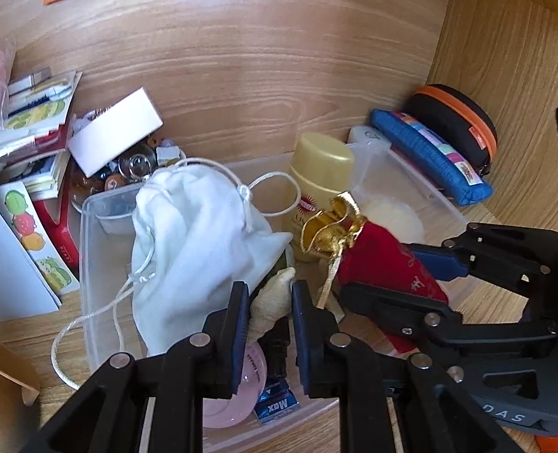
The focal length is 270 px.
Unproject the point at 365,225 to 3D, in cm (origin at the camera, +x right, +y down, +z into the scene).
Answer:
(3.9, -0.1, 11.7)

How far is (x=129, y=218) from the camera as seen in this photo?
0.560ft

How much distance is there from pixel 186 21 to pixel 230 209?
190 mm

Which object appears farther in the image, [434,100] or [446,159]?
[434,100]

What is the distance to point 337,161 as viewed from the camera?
0.491 ft

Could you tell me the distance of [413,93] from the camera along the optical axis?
14.76 inches

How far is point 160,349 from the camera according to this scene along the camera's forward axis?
3.77 inches

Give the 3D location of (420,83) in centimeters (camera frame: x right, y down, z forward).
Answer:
(24.4, -24.4, 36.3)

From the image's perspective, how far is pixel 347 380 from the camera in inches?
2.45

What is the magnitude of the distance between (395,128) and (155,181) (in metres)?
0.327

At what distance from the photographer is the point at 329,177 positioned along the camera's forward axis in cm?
15.8

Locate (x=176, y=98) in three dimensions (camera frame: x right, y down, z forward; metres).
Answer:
(-0.099, -0.125, 0.226)

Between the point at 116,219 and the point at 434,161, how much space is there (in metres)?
0.347

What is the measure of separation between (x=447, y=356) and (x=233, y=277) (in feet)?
0.328

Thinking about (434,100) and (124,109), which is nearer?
(124,109)

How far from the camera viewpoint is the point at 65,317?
15.0 cm

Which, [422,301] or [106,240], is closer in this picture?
[422,301]

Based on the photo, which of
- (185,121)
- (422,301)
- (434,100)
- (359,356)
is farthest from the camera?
(434,100)

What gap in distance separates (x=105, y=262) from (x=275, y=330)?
11.7 centimetres

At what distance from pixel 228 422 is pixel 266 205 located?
162 millimetres

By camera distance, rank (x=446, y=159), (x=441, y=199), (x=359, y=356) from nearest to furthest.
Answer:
1. (x=359, y=356)
2. (x=441, y=199)
3. (x=446, y=159)

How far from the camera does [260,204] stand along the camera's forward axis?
219 mm

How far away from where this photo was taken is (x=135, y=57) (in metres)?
0.176
